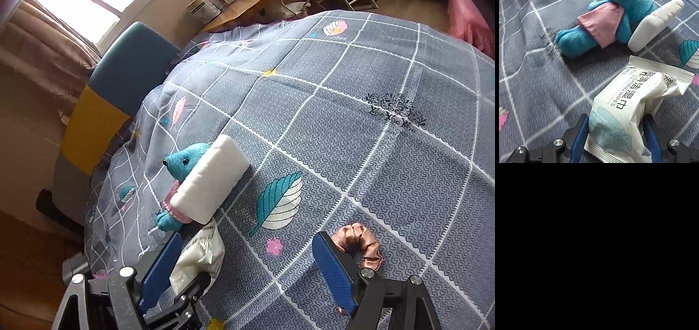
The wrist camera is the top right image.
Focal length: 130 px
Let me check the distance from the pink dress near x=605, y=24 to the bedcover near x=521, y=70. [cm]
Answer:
About 13.9 cm apart.
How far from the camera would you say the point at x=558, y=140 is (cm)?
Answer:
Looks like 7.9 cm.
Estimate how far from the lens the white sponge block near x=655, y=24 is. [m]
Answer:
The camera is 0.134 m from the white sponge block near x=655, y=24.
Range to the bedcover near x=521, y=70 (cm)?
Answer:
Roughly 17.7 cm from the viewpoint.
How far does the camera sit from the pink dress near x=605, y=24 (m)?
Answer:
Looks like 0.159 m.
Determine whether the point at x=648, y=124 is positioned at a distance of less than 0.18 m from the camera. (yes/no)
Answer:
Yes.
